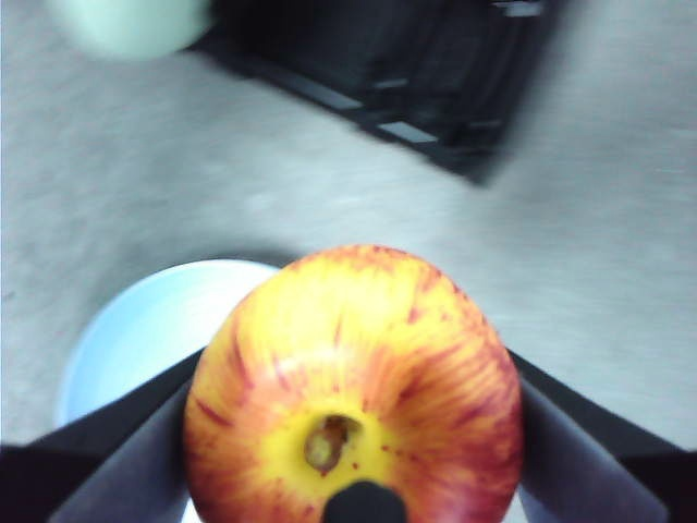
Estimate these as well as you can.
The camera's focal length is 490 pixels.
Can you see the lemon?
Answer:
nope
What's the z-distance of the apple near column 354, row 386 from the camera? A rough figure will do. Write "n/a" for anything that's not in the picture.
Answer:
roughly 8 centimeters
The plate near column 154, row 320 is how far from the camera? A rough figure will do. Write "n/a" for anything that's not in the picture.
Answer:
roughly 32 centimeters
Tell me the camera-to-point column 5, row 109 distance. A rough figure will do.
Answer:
roughly 33 centimeters
